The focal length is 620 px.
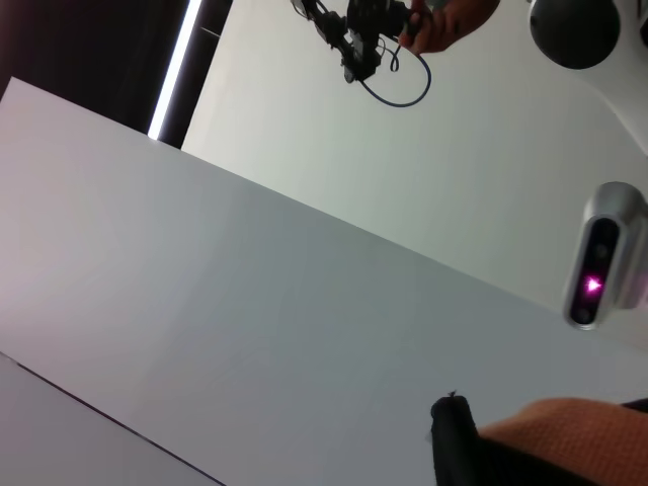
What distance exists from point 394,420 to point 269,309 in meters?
0.216

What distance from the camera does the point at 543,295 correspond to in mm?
2408

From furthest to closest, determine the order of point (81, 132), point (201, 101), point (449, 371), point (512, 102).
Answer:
1. point (201, 101)
2. point (512, 102)
3. point (81, 132)
4. point (449, 371)

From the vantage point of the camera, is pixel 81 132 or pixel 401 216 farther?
pixel 401 216

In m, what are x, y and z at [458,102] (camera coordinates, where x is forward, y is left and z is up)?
(2.553, -0.581, 0.591)

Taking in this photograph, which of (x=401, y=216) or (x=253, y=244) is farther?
(x=401, y=216)

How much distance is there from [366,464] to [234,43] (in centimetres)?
274.5

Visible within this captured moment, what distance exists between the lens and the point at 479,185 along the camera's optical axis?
8.229 feet

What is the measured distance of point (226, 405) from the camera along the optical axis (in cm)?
83.7

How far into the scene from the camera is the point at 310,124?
9.488 ft

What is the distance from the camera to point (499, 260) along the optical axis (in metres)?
2.482

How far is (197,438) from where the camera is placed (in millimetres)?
844

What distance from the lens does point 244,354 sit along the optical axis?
2.738 feet

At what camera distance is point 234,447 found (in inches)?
32.69

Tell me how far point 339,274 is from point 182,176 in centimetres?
26.5

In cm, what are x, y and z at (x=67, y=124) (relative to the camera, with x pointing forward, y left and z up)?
(92.0, 36.9, 18.1)

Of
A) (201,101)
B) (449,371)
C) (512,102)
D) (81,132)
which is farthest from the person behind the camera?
(201,101)

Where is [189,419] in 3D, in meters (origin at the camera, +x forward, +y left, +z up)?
(0.848, 0.174, -0.238)

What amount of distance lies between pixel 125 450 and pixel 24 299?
0.927ft

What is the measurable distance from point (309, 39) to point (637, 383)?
2.509 meters

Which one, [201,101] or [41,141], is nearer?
[41,141]

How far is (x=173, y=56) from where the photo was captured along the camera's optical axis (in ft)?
12.146

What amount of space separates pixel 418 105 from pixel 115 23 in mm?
2040
